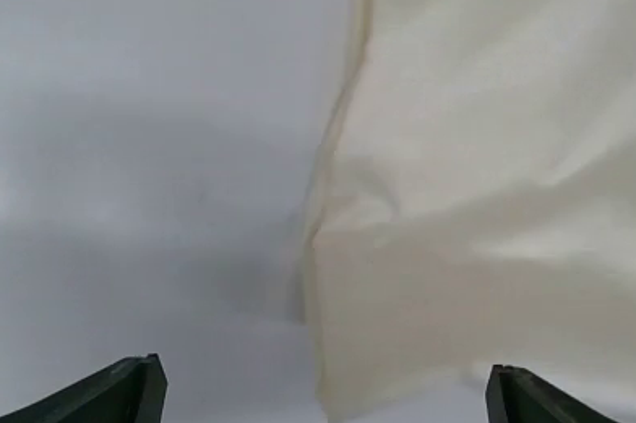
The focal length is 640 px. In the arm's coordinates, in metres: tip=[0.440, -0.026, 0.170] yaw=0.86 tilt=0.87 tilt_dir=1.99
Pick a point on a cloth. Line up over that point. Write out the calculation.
Cloth: at (591, 177)
Spot straight below the gripper: (179, 303)
Gap right in the image ≈ 0.240 m
Gap up in the image ≈ 0.064 m
Image right, in the arm's axes = (cos(yaw), sin(yaw)) = (cos(0.86), sin(0.86)) = (0.652, 0.758)
Image up, in the arm's axes = (-sin(yaw), cos(yaw)) = (-0.758, 0.652)
Move = gap right × image right + gap up × image up = 0.240 × (0.652, 0.758) + 0.064 × (-0.758, 0.652) = (0.108, 0.224) m
Goal = tip + move = (0.440, -0.026) + (0.108, 0.224) = (0.548, 0.198) m
Length of the move = √(0.108² + 0.224²) = 0.249 m
Lined up to begin with (within 0.02 m)? 0.249 ≥ 0.02, so no
